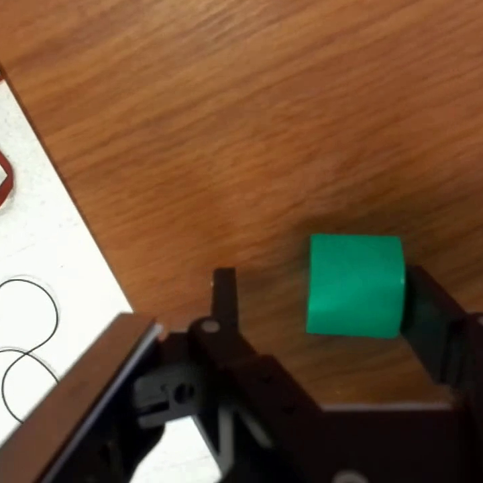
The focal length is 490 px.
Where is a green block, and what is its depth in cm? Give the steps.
Pixel: (357, 289)
Edge pixels: (354, 335), (359, 235)
Size in the image = √((359 - 354)² + (335 - 235)²) = 100 px
True size ≈ 3.2 cm
Depth = focal length · true size / size in the image = 490 · 3.2 / 100 = 15.7 cm
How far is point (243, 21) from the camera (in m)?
0.154
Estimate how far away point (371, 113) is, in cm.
15.6
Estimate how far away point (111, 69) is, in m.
0.163
